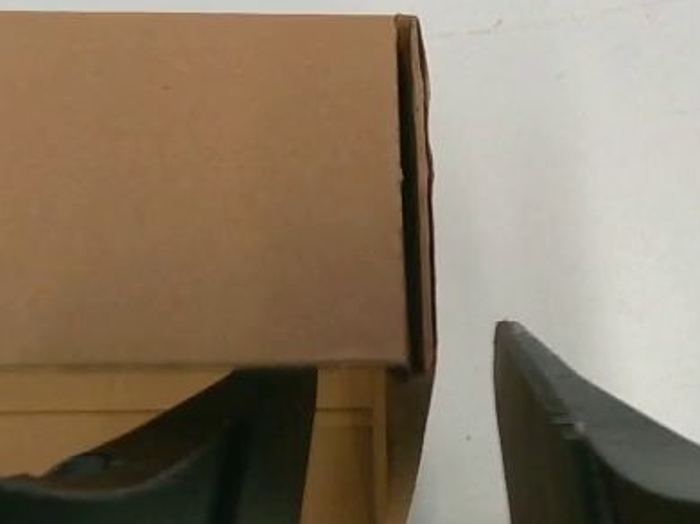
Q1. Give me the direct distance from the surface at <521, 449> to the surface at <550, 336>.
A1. Straight line: 6.1 inches.

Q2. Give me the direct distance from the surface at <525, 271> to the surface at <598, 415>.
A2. Straight line: 7.3 inches.

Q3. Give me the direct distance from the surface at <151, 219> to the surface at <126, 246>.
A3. Straight line: 0.2 inches.

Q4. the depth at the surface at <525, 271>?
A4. Depth: 10.8 inches.

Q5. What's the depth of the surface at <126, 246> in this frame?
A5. Somewhere near 3.7 inches.

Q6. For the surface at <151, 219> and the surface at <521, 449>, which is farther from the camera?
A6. The surface at <521, 449> is the farther one.

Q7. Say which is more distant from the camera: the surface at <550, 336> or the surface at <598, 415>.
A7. Probably the surface at <550, 336>.

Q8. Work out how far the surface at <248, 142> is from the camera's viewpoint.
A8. Looks like 3.9 inches.

